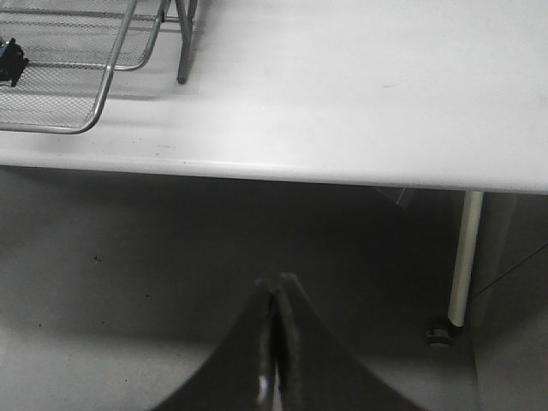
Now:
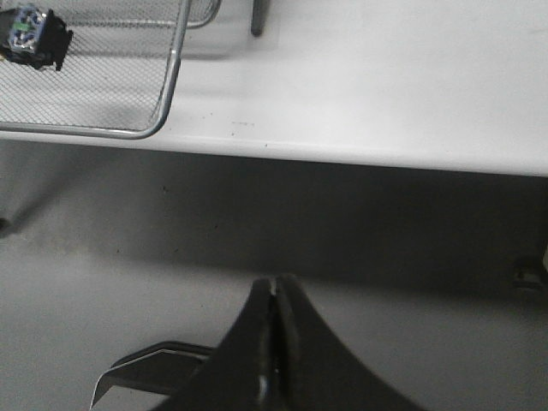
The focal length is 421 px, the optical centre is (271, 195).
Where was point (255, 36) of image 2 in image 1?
[180, 83]
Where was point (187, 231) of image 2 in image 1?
[116, 301]
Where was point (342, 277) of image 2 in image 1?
hidden
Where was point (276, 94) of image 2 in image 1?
[195, 125]
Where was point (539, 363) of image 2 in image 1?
out of view
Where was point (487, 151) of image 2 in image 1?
[356, 166]
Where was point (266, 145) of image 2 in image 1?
[185, 163]
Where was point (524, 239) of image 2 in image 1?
[434, 298]
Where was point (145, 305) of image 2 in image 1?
[64, 382]
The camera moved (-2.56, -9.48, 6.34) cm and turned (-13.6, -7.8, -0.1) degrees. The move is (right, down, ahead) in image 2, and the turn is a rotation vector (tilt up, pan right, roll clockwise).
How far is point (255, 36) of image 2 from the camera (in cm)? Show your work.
In image 1: (180, 83)
Lens distortion: small
Without the rotation = (180, 83) rotated by (13.6, 7.8, 0.1) degrees = (233, -30)
Shift in y = -30 - 36 = -66 px
Pixels from centre = -30 - 195 = -225 px
Depth = (focal length · move down - pixels from centre · move ahead) / shift = (421 · (-9.48) - (-225) · 6.34) / (-66) = (-3991.08 - (-1426.5)) / (-66) = -2564.58 / (-66) = 38.9 cm
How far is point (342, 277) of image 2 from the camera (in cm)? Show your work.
In image 1: hidden, so can't triangulate
Depth ≈ 104.9 cm
